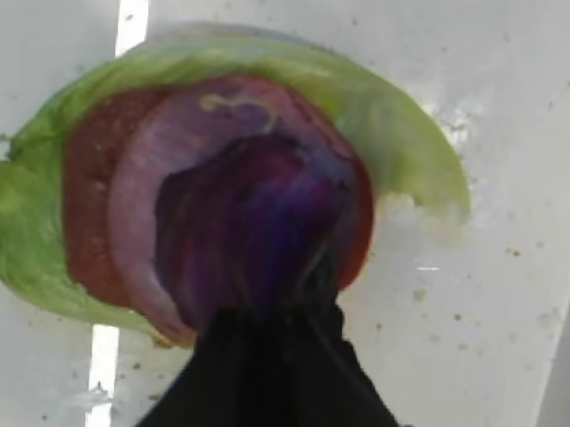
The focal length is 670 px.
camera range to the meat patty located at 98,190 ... 0.166 metres
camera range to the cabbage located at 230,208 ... 0.127 metres
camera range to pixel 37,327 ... 0.206 metres
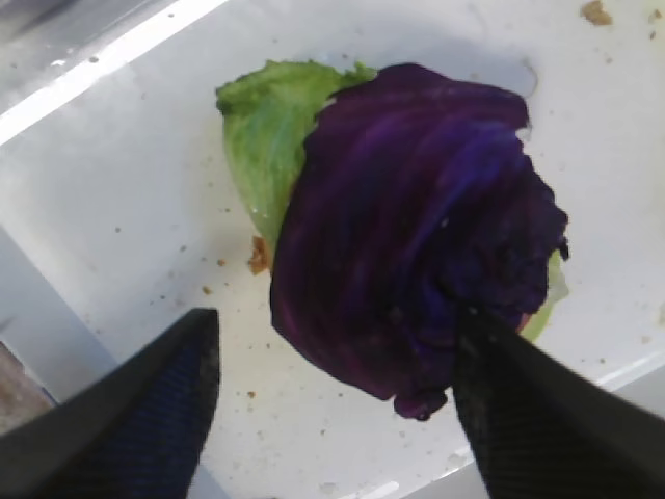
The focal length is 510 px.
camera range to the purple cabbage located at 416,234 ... 0.129 metres
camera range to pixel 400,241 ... 0.129 metres
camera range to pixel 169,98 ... 0.158 metres
